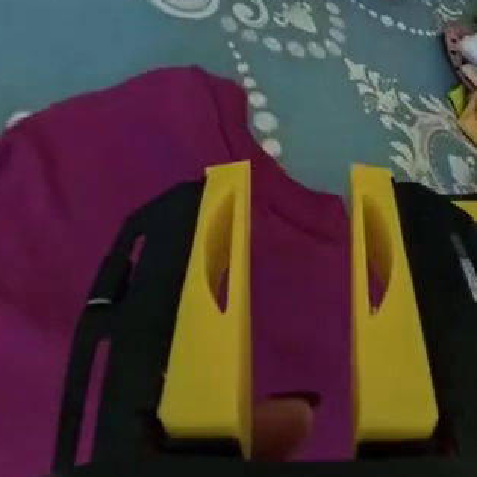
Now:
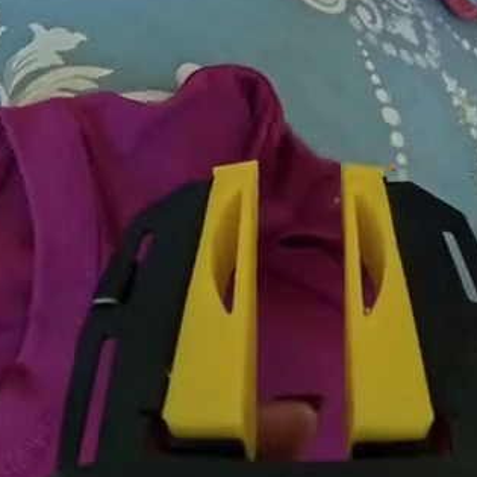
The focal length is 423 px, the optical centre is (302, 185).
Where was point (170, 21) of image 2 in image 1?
[3, 71]
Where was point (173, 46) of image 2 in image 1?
[8, 94]
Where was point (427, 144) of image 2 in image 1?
[316, 146]
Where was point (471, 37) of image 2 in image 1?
[395, 11]
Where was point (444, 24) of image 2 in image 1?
[357, 4]
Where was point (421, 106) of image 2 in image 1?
[312, 103]
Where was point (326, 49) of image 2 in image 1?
[185, 61]
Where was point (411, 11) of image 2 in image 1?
out of view
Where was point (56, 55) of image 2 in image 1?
out of view
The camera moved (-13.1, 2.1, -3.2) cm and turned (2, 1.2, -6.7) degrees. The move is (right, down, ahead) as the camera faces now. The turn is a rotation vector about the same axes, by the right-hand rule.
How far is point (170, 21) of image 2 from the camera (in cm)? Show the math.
In image 1: (3, 71)
Lens distortion: too large to triangulate
Depth by eye ~ 31.7 cm
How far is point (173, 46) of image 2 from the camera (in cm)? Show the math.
In image 1: (8, 94)
Lens distortion: too large to triangulate
Depth by eye ~ 30.9 cm
